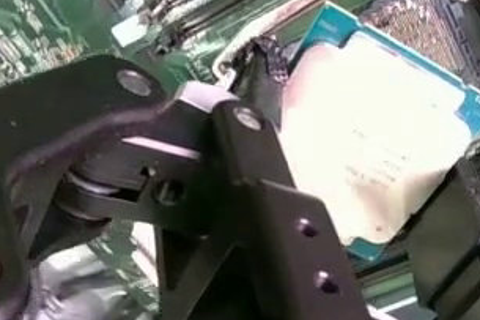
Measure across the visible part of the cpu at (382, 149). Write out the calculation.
Actual size: about 4.4 cm
Edges: (284, 90), (439, 184)
Apparent size = sqrt((439 - 284)^2 + (184 - 90)^2) = 181 px
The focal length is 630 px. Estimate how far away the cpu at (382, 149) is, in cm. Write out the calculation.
Depth = focal length * actual size / apparent size = 630 * 4.4 / 181 = 15.3 cm
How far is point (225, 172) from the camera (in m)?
0.101
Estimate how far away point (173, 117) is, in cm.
11.5
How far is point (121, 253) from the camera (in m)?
0.264
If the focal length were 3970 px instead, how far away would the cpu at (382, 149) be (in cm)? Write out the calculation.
Depth = focal length * actual size / apparent size = 3970 * 4.4 / 181 = 96.5 cm
